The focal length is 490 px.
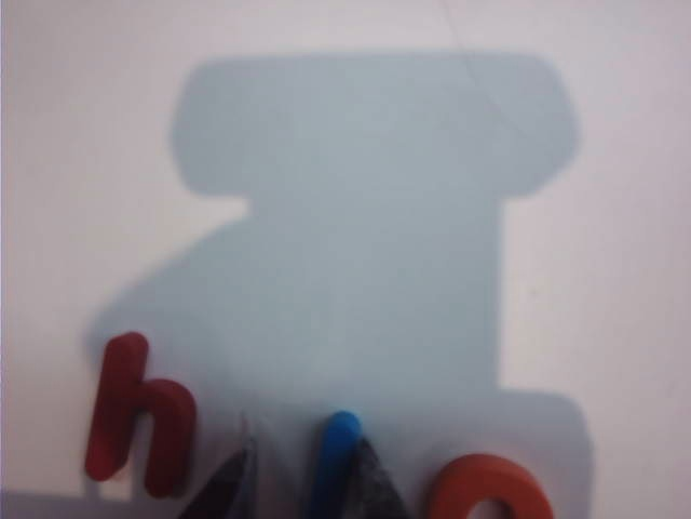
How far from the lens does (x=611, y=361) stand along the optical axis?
0.318 feet

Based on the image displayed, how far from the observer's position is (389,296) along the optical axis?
101mm

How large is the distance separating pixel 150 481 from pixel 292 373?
3.7 centimetres

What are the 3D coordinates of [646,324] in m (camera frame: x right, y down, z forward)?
(0.057, 0.013, 0.096)

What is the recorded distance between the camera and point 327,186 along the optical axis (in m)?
0.10

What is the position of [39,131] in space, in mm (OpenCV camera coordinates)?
(-69, -28, 109)

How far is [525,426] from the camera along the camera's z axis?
0.324 feet

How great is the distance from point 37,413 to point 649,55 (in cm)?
14.9

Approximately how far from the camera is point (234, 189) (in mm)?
104

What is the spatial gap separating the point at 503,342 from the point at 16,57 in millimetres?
122

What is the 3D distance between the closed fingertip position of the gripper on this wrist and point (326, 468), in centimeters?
0.7

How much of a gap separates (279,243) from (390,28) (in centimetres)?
4.9

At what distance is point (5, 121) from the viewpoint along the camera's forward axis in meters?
0.11

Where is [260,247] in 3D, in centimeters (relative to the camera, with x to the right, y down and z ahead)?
(-1.9, -0.2, 10.4)

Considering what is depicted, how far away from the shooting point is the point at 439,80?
9.9cm

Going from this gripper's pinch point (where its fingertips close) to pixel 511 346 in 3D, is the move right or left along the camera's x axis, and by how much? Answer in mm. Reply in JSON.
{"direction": "right", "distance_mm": 41}

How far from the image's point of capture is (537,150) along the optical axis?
0.321 feet

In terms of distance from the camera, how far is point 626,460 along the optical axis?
0.10 meters

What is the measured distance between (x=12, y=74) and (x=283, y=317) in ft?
0.27

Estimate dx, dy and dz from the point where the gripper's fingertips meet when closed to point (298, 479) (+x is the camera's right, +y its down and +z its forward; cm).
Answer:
(-0.2, 1.0, 0.8)

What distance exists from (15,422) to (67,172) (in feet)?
0.19
